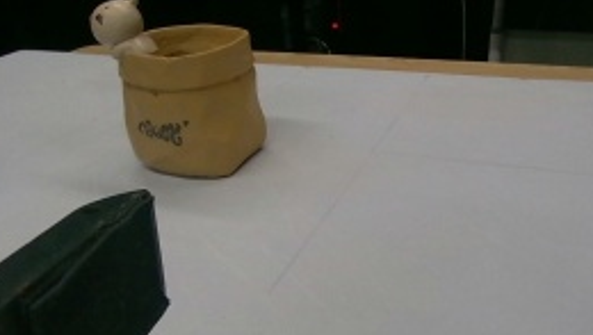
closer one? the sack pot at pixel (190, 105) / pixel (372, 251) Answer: Pixel (372, 251) sits closer.
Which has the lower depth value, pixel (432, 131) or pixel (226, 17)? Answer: Pixel (432, 131) is nearer.
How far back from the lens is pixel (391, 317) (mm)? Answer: Depth: 192 mm.
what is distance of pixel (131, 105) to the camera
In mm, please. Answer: Roughly 310 mm.
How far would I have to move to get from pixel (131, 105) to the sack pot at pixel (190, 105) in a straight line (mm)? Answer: Looks like 44 mm.
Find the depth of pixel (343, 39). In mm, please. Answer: I'd say 2074 mm.
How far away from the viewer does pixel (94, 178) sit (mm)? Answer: Maybe 333 mm.
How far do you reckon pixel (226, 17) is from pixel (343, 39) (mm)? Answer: approx 660 mm
